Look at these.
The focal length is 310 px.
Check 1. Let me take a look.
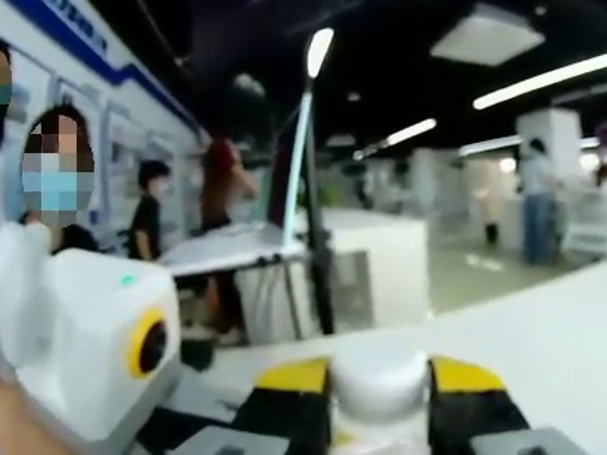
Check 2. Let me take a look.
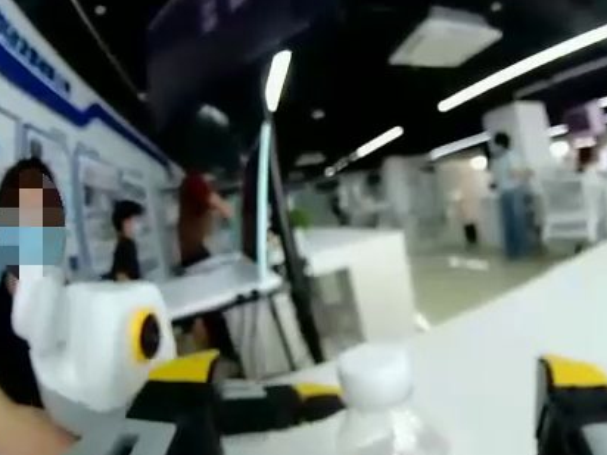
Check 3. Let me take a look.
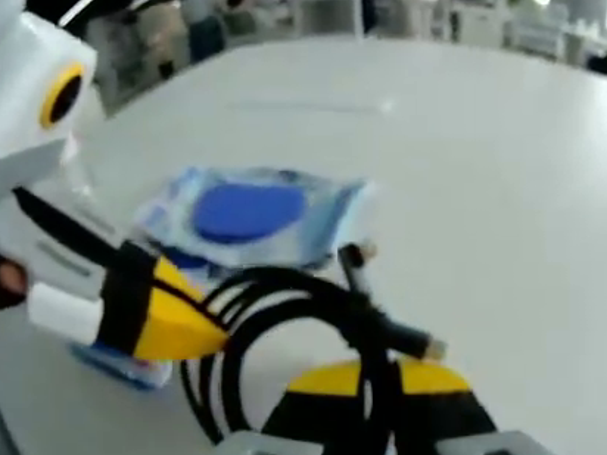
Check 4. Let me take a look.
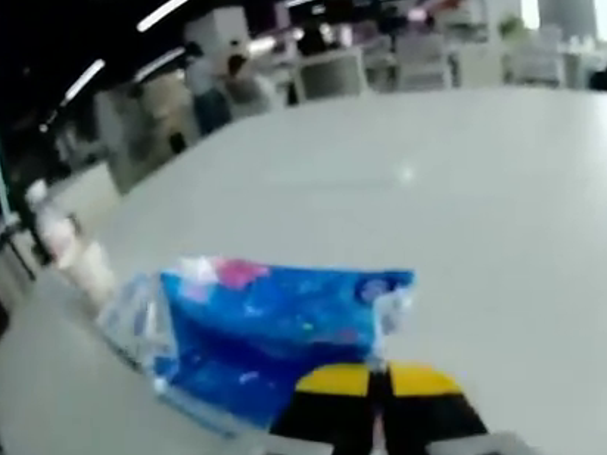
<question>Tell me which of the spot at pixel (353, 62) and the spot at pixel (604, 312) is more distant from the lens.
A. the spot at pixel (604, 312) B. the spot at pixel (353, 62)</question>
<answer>B</answer>
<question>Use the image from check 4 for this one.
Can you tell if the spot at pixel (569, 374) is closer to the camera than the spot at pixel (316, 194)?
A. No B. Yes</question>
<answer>B</answer>
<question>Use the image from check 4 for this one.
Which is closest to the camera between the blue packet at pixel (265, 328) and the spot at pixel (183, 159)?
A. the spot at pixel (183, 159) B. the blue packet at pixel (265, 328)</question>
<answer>B</answer>
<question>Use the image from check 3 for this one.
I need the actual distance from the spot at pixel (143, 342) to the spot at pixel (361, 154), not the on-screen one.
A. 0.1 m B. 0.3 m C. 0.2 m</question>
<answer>B</answer>
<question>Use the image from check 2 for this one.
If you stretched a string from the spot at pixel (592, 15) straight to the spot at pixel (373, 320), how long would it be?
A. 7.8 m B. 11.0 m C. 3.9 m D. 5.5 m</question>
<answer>C</answer>
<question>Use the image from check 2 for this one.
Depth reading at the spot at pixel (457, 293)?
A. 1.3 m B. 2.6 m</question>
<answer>B</answer>
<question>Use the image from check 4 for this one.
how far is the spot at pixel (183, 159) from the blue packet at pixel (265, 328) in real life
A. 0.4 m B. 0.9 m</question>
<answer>B</answer>
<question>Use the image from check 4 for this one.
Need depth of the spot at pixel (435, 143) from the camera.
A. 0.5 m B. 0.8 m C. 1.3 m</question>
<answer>A</answer>
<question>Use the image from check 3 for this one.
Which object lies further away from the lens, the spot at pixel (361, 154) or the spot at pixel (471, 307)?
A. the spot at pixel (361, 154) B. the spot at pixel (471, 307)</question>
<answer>A</answer>
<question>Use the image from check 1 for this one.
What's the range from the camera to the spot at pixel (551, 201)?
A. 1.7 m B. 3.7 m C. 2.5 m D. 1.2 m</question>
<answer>C</answer>
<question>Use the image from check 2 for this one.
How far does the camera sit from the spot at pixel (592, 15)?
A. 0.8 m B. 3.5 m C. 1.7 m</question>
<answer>C</answer>
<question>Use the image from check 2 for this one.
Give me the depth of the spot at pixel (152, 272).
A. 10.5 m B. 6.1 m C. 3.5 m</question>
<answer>C</answer>
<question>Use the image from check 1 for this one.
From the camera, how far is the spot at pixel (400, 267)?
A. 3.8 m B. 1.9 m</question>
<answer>B</answer>
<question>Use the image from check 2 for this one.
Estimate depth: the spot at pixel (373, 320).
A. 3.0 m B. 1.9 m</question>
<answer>B</answer>
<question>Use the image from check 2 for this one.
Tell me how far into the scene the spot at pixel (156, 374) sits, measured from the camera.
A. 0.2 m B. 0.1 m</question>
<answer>B</answer>
